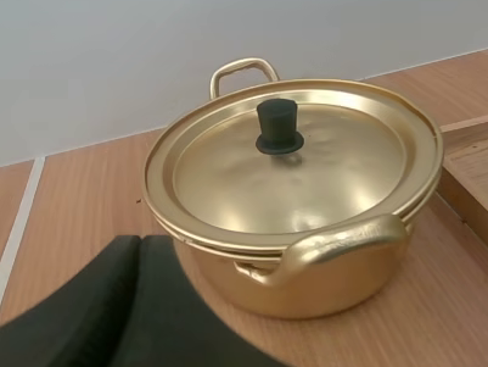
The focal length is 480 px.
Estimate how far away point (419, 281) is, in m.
0.27
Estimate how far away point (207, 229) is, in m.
0.23
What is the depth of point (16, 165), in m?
0.49
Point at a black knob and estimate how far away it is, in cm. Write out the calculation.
Pixel: (279, 126)
Edge pixels: (279, 99), (279, 154)
Size in pixels = 154 - 99 = 55 px
Actual size: about 3.1 cm
Distance from the camera = focal length * actual size / size in pixels = 480 * 3.1 / 55 = 27.1 cm
